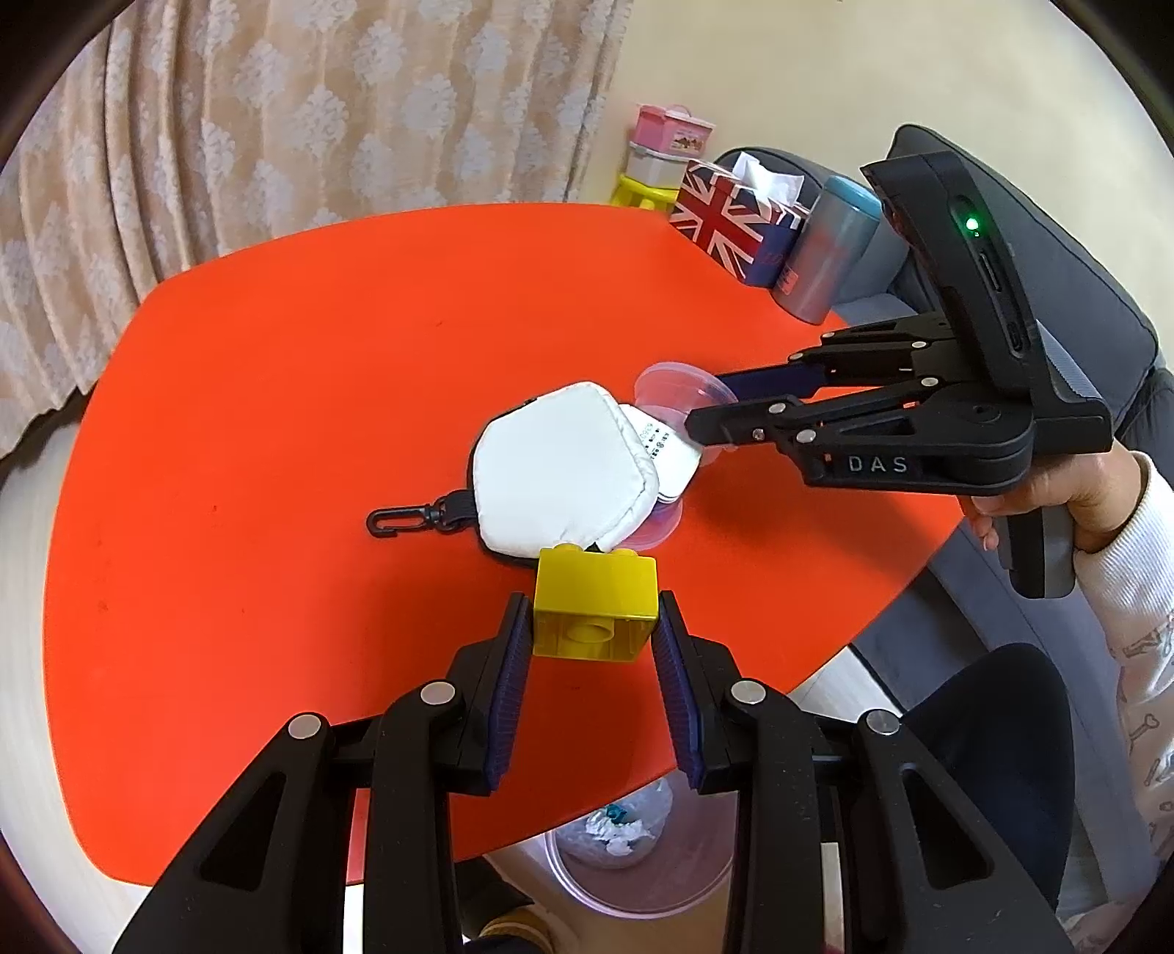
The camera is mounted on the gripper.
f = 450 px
Dragging a cursor across the photo from the right edge to the left edge, which would it pass first, the grey tumbler or the yellow building block at (596, 604)? -> the grey tumbler
Would the grey tumbler lead if the grey tumbler and the yellow building block at (596, 604) got reeled in toward the camera together? -> no
If the arm must grab whichever item is horizontally nearer the left edge of the image, which does it take, the yellow building block at (596, 604) or the grey tumbler? -> the yellow building block
Which item needs a wide doorway for the arm to carry it through, the yellow building block at (596, 604) or the tissue box at (748, 233)? -> the tissue box
Leaving out the nearer of the grey tumbler and the yellow building block at (596, 604) to the camera, is the yellow building block at (596, 604) the one left? -> no
If someone wrote a plus sign in front of their answer for the length of the tissue box at (748, 233) minus the length of the yellow building block at (596, 604), did they err? -> no
